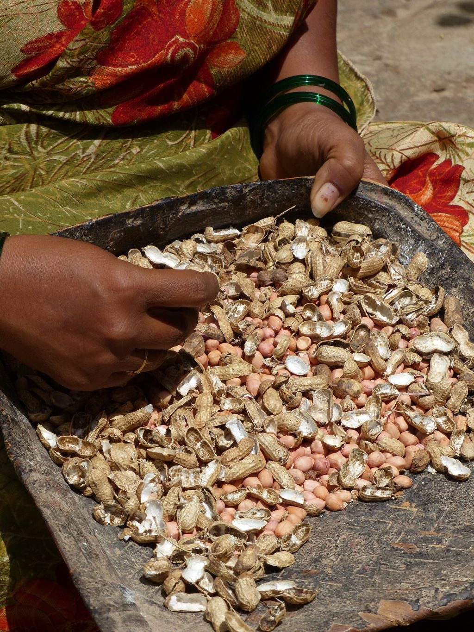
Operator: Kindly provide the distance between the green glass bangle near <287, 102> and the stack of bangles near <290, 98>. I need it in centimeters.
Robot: Approximately 0.3 cm.
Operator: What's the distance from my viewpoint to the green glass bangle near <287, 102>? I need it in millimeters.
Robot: Approximately 597 mm.
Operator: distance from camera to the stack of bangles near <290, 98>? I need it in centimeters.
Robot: Approximately 59.6 cm.
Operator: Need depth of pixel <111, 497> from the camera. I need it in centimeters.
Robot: Approximately 44.1 cm.
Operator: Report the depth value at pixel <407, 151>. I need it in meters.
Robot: Approximately 0.655 m.
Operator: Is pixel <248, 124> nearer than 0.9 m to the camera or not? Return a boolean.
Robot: True
